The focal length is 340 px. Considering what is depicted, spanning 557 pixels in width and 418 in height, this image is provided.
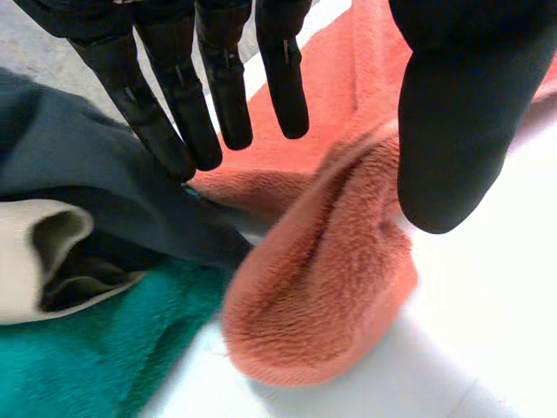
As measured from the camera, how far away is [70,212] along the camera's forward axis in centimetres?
12.5

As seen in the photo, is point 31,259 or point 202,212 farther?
point 202,212

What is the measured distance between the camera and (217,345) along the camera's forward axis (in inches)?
6.89

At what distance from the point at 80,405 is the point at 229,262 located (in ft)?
0.283

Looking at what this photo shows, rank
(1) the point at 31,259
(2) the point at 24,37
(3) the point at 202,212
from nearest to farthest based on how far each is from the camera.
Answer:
(1) the point at 31,259 < (3) the point at 202,212 < (2) the point at 24,37

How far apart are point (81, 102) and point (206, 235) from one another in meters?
0.079

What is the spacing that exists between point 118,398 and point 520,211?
0.613ft

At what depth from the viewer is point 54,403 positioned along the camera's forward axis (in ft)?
0.465

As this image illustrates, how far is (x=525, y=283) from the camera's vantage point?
0.121 m

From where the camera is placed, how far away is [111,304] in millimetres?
158

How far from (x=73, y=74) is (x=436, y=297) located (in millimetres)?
533

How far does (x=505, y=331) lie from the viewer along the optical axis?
116 mm

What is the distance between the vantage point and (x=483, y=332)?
0.119 metres

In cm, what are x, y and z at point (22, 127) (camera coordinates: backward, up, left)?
(-13.2, 3.3, 10.0)

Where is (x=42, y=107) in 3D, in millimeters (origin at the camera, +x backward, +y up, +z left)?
(-133, 41, 93)

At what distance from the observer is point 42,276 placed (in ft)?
0.388

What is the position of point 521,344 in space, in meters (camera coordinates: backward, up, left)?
(-0.112, -0.044, -0.080)

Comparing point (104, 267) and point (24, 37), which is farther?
point (24, 37)

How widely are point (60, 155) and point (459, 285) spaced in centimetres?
16.3

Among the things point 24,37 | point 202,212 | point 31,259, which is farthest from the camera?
point 24,37

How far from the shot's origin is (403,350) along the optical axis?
12.8 cm

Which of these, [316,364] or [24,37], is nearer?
[316,364]

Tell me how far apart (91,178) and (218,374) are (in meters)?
0.107
